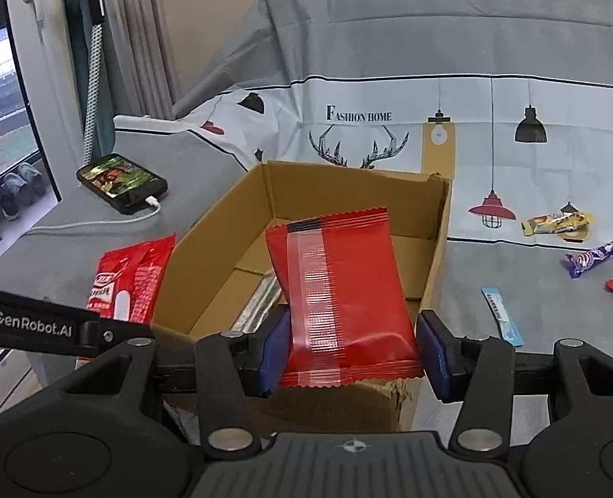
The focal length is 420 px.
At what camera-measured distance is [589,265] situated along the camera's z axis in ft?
1.646

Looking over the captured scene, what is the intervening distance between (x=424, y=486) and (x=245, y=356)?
60 millimetres

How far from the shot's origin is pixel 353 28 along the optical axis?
2.413 feet

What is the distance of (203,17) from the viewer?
103.0 centimetres

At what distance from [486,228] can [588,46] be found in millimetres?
405

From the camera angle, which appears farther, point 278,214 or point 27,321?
point 278,214

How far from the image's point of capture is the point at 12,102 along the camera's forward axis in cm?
221.3

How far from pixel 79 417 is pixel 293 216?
605 millimetres

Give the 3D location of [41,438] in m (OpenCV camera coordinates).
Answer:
(-0.044, 0.031, 0.054)

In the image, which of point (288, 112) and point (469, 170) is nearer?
point (469, 170)

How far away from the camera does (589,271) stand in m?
0.505

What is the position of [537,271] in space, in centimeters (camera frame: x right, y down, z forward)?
(32.2, 3.6, 53.1)

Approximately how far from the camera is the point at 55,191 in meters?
1.144

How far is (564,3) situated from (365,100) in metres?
0.438

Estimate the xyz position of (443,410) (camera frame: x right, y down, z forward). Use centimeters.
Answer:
(13.5, 16.8, 39.6)

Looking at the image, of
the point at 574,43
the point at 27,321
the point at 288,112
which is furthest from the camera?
the point at 288,112

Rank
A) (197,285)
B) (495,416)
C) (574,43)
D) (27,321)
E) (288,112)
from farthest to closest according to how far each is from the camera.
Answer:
(288,112) → (574,43) → (197,285) → (27,321) → (495,416)

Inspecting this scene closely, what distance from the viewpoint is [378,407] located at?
302 millimetres

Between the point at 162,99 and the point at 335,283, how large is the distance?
1.156 metres

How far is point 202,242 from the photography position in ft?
1.671

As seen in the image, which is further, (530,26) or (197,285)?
(530,26)

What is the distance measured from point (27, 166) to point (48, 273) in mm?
2456

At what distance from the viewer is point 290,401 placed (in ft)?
1.116
